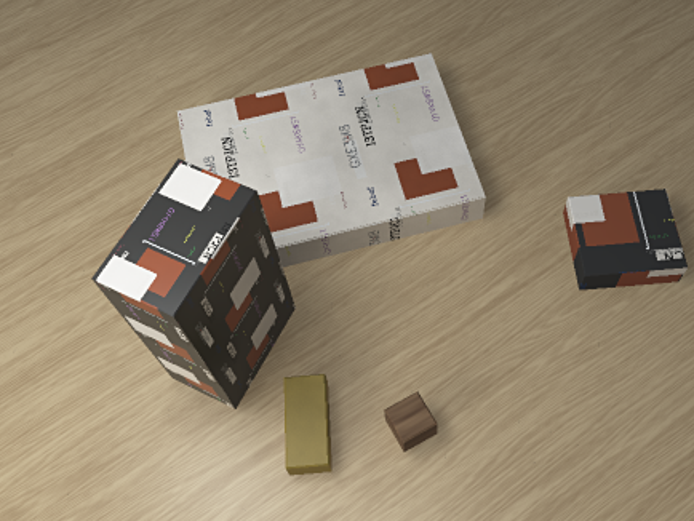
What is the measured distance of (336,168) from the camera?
2.238ft

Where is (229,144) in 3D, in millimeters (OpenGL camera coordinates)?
(-101, 100, -702)

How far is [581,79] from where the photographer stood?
2.459ft

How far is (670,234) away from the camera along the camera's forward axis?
0.636m

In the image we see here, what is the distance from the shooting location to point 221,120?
0.715m

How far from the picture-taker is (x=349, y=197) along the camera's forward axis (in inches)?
26.28

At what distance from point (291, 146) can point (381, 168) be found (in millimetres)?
81

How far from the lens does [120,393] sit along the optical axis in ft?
2.097

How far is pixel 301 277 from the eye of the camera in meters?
0.675

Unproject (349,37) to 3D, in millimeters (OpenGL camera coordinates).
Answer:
(3, 219, -795)

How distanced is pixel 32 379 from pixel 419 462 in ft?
1.032

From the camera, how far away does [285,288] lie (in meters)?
0.621

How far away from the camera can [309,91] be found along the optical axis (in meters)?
0.723

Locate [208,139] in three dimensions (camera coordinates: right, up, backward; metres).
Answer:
(-0.120, 0.105, -0.707)

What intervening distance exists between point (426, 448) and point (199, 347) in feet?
0.635
